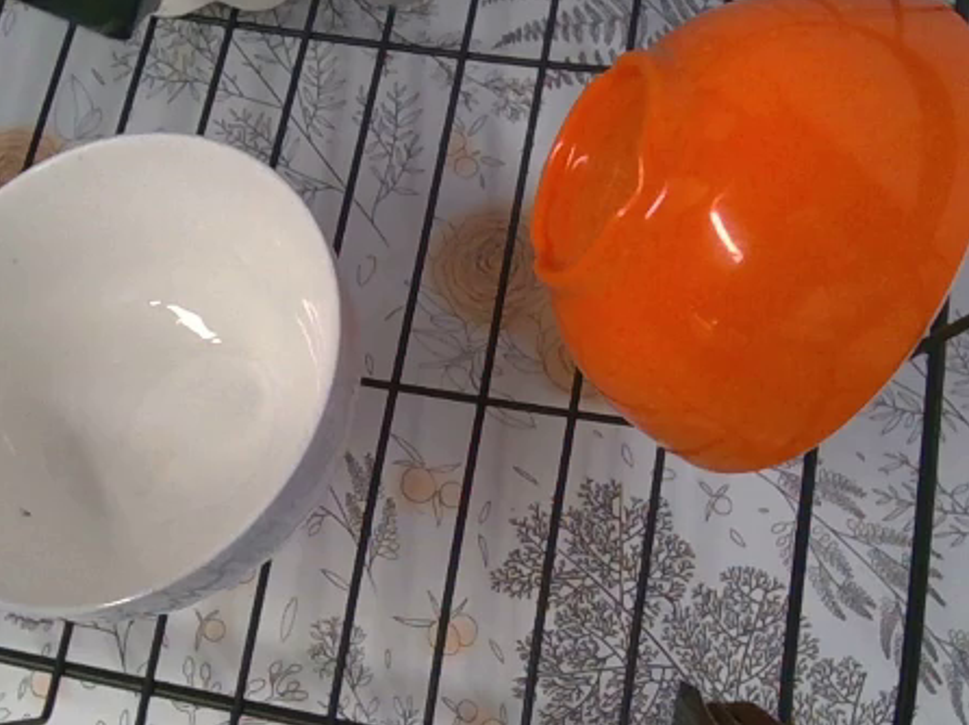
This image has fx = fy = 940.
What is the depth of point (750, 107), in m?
0.188
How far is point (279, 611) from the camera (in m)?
0.286
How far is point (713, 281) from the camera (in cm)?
19.1
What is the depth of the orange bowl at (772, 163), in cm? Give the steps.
Physical size ≈ 8.7 cm
Edges: (630, 54), (917, 341)
Size in pixels = sqrt((917 - 630)^2 + (341 - 54)^2) = 406 px
Depth = focal length * physical size / size in pixels = 940 * 8.7 / 406 = 20.1 cm
